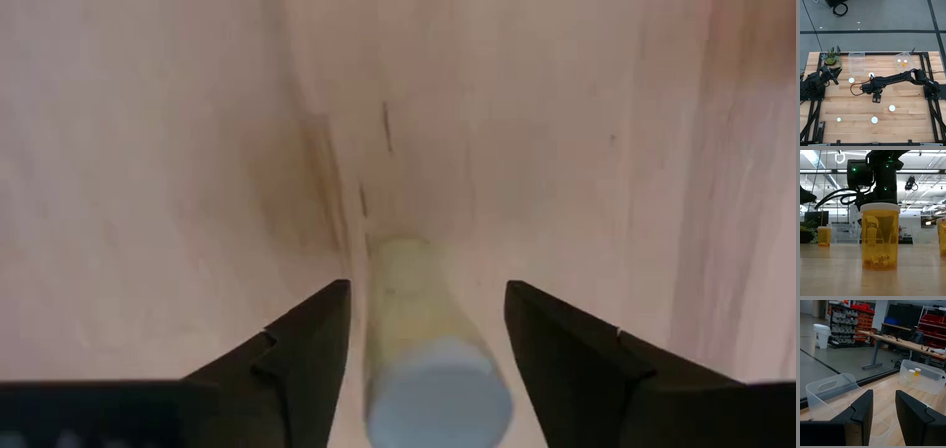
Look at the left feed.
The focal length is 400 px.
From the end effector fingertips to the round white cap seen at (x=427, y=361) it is 4 cm.
